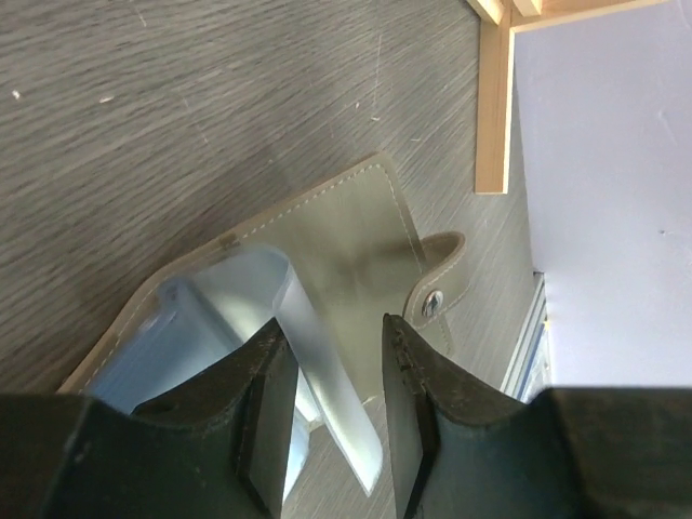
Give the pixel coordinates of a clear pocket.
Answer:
(256, 283)

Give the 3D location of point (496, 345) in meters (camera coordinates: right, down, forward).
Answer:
(0.146, 0.083, 0.451)

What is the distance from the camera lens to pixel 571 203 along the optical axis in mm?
539

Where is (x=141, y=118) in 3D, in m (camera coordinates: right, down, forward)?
(-0.058, -0.040, 0.132)

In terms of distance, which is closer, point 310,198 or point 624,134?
point 310,198

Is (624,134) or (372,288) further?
(624,134)

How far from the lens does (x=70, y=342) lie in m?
0.12

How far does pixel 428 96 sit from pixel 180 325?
0.715 feet

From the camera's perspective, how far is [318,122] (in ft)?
0.66

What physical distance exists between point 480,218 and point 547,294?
30.3 centimetres

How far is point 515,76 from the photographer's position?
0.48 meters

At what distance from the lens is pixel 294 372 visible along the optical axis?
0.13 meters

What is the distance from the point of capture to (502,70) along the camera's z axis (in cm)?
35.3

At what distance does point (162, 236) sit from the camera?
14.1 centimetres

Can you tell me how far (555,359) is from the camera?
0.69m

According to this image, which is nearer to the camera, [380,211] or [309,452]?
[380,211]

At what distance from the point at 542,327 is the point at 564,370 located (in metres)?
0.12

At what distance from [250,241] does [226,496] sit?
0.09 m
